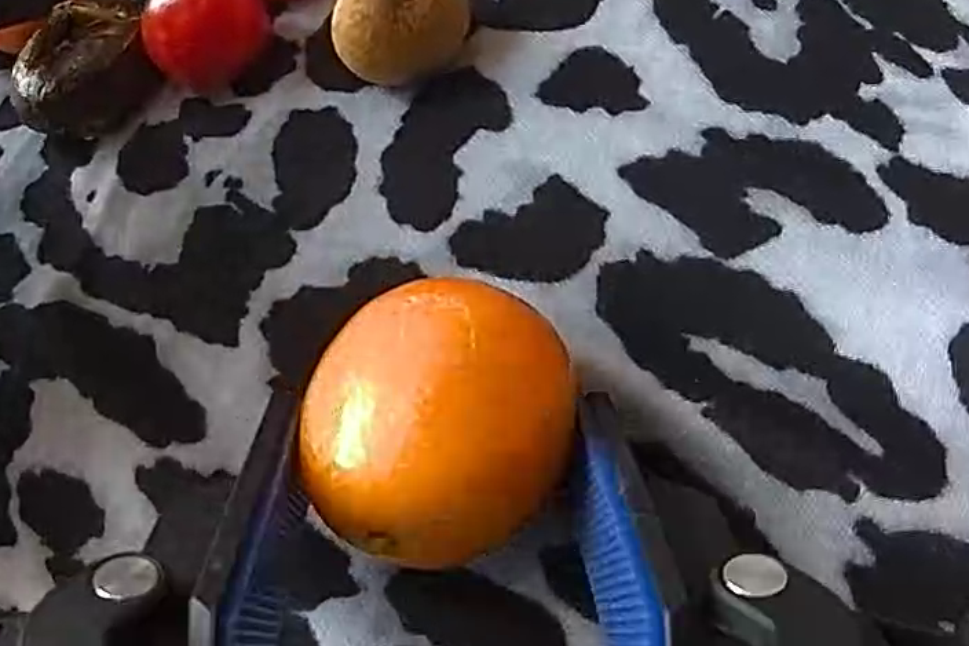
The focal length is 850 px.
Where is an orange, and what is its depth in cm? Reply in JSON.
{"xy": [438, 401], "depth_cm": 10.2}
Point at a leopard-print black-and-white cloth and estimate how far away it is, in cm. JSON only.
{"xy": [911, 116], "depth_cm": 13.8}
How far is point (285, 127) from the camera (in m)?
0.181
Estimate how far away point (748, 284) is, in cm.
13.2
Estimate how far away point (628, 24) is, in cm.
17.0
